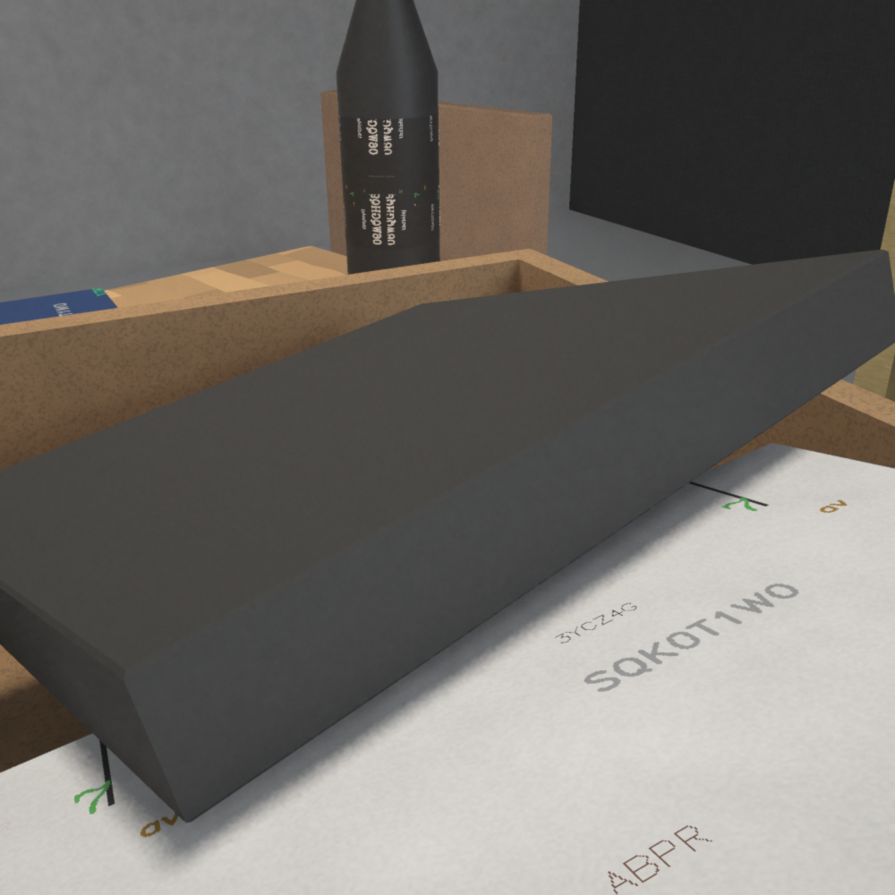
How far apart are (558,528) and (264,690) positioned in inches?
2.14

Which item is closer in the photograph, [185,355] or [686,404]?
[686,404]

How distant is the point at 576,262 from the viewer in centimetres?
377.7

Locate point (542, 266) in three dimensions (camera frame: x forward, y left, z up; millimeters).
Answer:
(395, -41, 78)

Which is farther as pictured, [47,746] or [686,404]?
[47,746]

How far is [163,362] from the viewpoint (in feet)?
1.149

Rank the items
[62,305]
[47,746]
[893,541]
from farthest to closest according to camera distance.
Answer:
[62,305], [47,746], [893,541]

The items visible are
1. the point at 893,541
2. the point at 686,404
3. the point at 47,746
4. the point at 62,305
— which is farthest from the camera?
the point at 62,305

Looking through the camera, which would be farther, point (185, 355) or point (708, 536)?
point (185, 355)

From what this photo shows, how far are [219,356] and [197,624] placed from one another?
25.9cm

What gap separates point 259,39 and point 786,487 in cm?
387.4

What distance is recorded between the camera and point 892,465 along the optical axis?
25.3cm

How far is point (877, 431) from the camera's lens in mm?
255

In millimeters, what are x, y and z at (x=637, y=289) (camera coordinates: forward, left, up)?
(247, -51, 42)

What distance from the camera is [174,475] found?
7.63 inches

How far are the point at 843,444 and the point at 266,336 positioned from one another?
21.5 centimetres

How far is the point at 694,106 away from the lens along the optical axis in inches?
149.37

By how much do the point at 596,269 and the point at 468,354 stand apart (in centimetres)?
356.8

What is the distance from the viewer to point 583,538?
15.2cm

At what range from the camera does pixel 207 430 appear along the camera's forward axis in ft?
0.754

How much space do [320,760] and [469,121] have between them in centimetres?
162.1

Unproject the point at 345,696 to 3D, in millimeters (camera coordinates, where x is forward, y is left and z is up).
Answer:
(125, 14, -34)

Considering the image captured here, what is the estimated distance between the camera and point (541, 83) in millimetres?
4314
